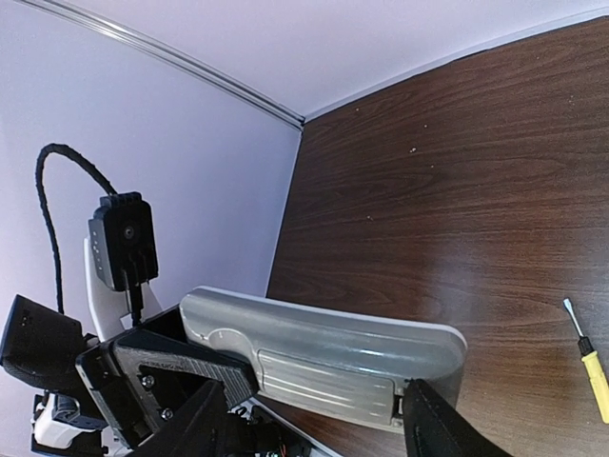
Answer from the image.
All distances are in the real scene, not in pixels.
est. distance pixel (354, 413) to pixel (40, 299): 67.0 cm
depth of pixel (560, 41): 33.2 cm
pixel (40, 299) distance from viewpoint: 47.7 cm
camera-to-pixel (585, 238) distance: 27.5 cm
